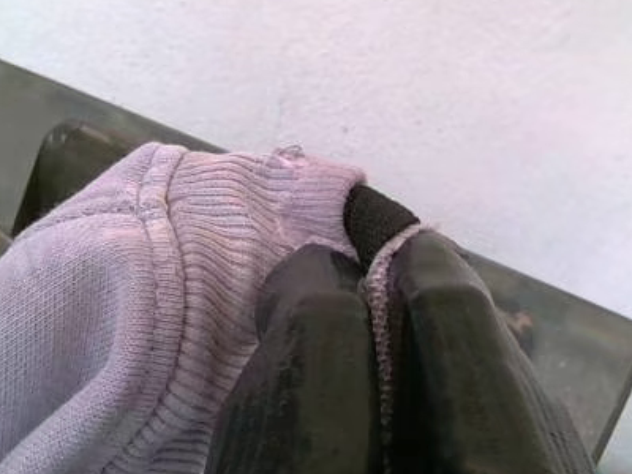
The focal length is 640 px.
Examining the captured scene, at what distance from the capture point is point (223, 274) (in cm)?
9.1

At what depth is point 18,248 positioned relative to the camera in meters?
0.095

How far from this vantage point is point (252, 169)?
0.108 m

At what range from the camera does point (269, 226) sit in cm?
9.9

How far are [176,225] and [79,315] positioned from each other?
0.062 feet

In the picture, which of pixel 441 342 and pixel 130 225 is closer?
pixel 441 342

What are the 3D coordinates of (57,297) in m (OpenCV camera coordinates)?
(-0.035, 0.008, 0.087)

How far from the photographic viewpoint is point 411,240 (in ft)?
0.287

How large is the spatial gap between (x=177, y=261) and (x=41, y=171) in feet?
1.071

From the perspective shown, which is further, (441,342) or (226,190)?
(226,190)

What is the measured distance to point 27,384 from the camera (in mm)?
87

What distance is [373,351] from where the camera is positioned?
6.6 centimetres

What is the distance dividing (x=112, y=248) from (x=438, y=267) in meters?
0.044

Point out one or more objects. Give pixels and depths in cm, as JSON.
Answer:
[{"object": "lilac garment", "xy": [49, 373], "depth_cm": 8.7}, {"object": "dark raised lid", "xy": [18, 152], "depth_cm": 38.4}]

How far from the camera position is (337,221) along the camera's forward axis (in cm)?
9.9

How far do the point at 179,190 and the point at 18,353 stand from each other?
3.3 centimetres

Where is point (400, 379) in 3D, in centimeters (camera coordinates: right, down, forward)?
(0.9, 1.6, 7.2)
